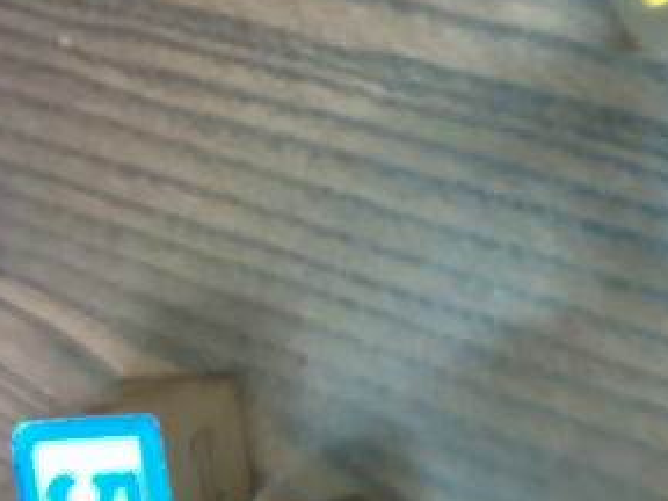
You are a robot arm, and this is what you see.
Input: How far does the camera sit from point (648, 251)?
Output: 14 cm
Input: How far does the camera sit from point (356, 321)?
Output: 16 cm
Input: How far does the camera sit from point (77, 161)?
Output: 18 cm
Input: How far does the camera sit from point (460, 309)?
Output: 15 cm
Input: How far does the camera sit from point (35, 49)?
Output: 18 cm
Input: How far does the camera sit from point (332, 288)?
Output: 16 cm
